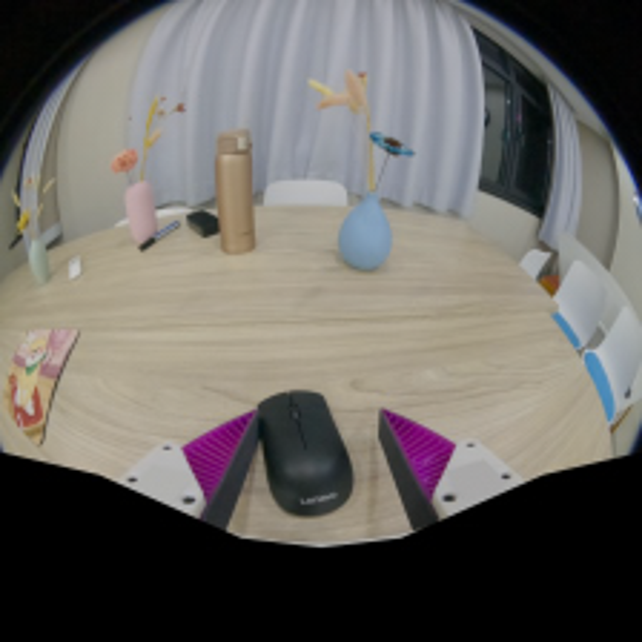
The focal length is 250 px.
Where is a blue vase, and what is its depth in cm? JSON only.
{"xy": [365, 236], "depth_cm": 35.1}
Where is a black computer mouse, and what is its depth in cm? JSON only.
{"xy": [308, 465], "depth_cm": 12.3}
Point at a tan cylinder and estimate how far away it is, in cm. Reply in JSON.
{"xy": [236, 202], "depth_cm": 35.4}
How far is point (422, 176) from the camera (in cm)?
100.3
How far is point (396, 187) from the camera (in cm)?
102.4
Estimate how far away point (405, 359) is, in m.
0.264
